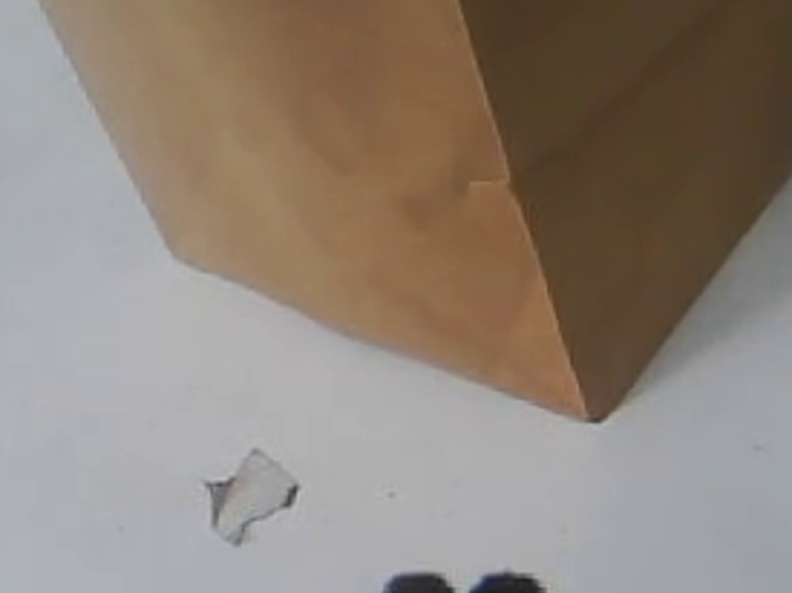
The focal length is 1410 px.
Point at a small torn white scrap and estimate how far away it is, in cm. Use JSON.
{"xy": [263, 487], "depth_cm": 31.7}
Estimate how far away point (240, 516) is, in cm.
31.3
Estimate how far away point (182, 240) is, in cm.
37.0
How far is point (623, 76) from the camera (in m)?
0.279
